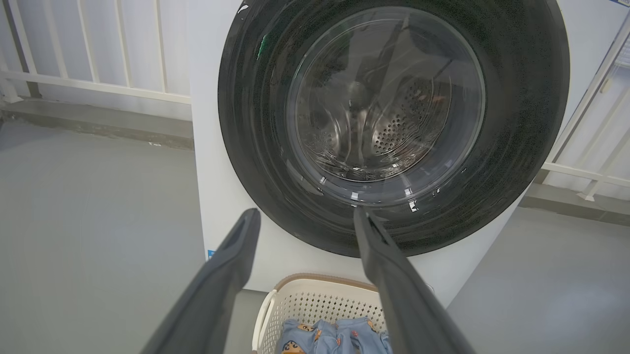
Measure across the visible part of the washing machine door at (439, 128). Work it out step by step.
Physical size ≈ 44.1 cm
Edge pixels: (221, 128), (558, 128)
Size in pixels = 558 - 221 = 337 px
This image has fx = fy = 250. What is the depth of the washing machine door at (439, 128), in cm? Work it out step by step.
Distance from the camera = focal length × physical size / size in pixels = 250 × 44.1 / 337 = 32.7 cm
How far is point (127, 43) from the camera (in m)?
0.987
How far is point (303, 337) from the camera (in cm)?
43.8
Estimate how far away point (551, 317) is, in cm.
60.4
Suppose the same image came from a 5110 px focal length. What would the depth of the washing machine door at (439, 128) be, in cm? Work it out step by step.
Distance from the camera = focal length × physical size / size in pixels = 5110 × 44.1 / 337 = 668.7 cm
